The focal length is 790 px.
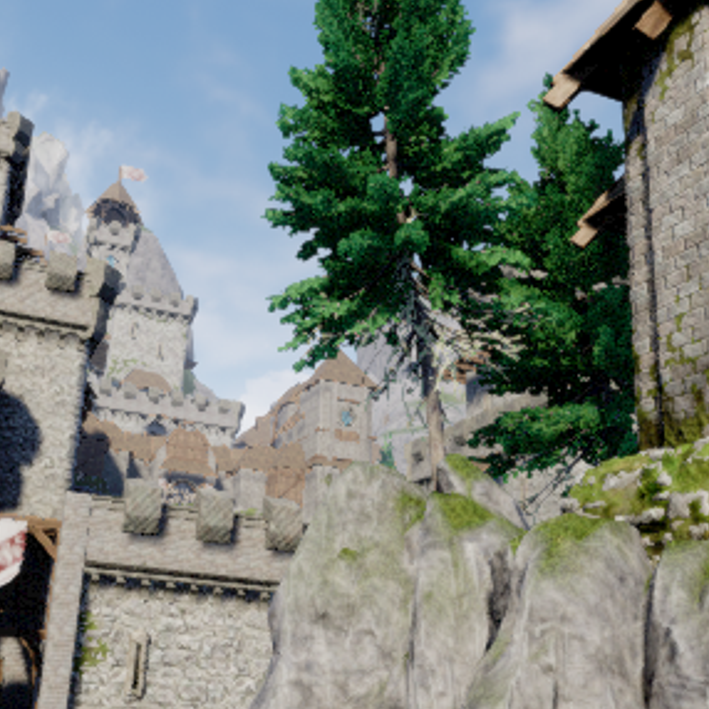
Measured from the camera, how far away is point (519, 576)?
834 cm

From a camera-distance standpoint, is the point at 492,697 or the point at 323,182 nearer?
the point at 492,697

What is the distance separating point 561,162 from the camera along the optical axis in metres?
19.6

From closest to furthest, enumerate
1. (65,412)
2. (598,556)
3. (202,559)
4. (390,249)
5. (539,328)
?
(598,556) < (390,249) < (539,328) < (202,559) < (65,412)

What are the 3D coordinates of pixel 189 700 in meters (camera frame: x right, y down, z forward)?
(-6.41, 13.50, 28.93)

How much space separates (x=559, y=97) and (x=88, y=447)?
220 ft

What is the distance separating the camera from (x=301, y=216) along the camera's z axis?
15.7m

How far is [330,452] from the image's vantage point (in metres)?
79.9

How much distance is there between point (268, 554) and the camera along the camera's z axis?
104 feet

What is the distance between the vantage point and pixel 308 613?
10535 millimetres

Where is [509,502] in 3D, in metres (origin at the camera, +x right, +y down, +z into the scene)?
(2.27, 2.33, 12.61)

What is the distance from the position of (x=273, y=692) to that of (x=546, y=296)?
465 inches

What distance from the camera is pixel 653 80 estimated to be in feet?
36.9

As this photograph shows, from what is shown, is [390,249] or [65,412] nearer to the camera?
[390,249]

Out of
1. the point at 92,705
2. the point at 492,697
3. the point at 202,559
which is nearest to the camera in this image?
the point at 492,697

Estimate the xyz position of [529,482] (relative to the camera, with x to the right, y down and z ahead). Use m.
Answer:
(11.14, 8.83, 55.17)

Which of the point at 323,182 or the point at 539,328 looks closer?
the point at 323,182

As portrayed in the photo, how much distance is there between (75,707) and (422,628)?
2310 centimetres

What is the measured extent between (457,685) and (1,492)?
30407mm

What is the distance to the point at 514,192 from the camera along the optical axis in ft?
63.7

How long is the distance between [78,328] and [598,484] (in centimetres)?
3242

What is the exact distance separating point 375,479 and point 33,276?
2950 centimetres

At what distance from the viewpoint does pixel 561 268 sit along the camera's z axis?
59.3 feet
